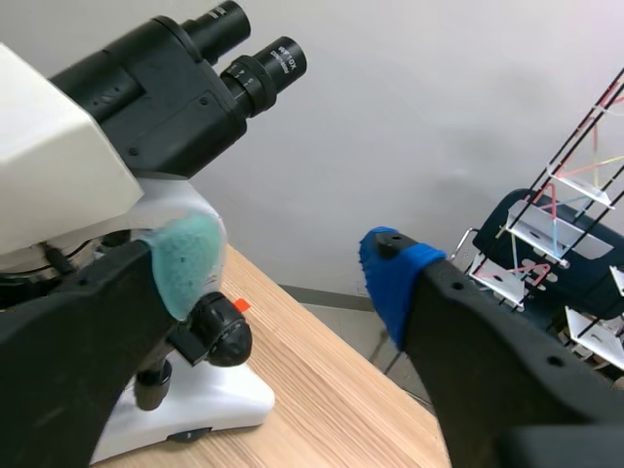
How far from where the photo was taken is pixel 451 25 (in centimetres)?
97.9

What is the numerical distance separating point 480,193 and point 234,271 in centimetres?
100.3

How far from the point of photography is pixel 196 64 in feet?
0.685

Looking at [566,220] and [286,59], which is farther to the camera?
[566,220]

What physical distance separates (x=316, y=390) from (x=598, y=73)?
4.068 ft

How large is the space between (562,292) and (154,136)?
1263mm

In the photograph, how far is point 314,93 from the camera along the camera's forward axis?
105.2 centimetres

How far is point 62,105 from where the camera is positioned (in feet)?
0.486

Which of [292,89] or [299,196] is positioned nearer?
[292,89]

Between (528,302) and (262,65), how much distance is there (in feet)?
4.113

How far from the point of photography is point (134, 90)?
19.5cm

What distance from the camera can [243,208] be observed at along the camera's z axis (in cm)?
124.1

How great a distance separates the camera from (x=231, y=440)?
0.398 metres

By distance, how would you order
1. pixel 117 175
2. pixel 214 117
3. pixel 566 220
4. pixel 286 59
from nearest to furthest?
pixel 117 175 → pixel 214 117 → pixel 286 59 → pixel 566 220

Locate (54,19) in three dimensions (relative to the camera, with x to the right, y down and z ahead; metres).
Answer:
(-0.607, -0.489, 0.864)

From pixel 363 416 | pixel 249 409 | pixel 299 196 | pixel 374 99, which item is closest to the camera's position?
pixel 249 409

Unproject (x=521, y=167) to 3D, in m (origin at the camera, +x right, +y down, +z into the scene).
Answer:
(0.671, -0.214, 1.252)

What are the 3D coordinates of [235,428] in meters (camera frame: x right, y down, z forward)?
(-0.089, 0.212, 0.408)

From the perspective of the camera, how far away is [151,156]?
198mm

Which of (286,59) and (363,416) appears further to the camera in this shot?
(363,416)

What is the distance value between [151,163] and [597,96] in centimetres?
139.2

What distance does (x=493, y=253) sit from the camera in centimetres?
111.4

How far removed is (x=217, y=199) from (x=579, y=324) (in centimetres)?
110.3
